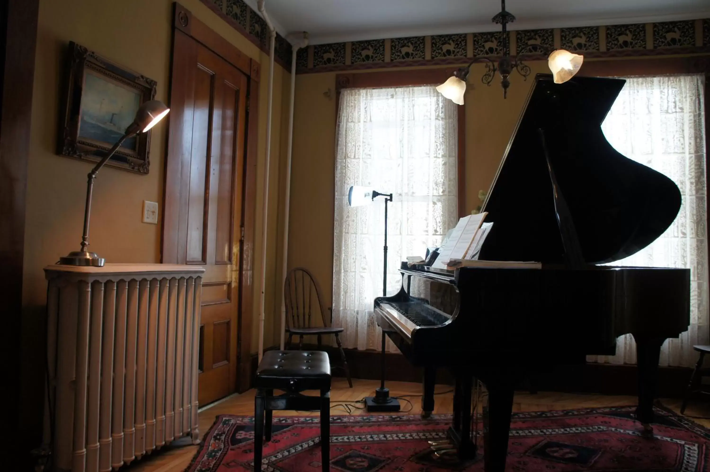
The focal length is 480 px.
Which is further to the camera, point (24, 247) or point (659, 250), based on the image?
point (659, 250)

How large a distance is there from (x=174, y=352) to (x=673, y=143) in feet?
12.6

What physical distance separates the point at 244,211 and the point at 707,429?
339 cm

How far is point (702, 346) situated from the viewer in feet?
10.5

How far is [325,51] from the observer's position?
169 inches

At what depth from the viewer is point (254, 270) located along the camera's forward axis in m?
3.77

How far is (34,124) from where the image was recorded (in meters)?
2.00

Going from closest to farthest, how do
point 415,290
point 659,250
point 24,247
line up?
point 24,247, point 415,290, point 659,250

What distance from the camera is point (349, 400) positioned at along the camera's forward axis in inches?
133

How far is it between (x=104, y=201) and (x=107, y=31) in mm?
850

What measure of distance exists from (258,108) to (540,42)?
2393mm

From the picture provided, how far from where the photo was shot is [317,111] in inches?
169

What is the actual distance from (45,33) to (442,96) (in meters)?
2.87

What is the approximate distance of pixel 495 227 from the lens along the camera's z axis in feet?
7.75

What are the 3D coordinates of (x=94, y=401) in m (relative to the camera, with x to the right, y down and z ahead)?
(-1.03, 0.66, 1.88)

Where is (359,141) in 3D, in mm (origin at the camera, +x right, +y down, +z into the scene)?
(42, -810, 4094)

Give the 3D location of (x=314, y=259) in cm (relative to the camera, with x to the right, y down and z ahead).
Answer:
(-36, 21, 420)

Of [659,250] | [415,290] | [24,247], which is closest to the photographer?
[24,247]

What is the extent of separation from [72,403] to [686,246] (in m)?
4.06

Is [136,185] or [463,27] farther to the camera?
[463,27]

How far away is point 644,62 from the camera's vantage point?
378 centimetres

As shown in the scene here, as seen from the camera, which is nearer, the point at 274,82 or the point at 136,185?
the point at 136,185

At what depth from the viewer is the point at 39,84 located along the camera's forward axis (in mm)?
2010
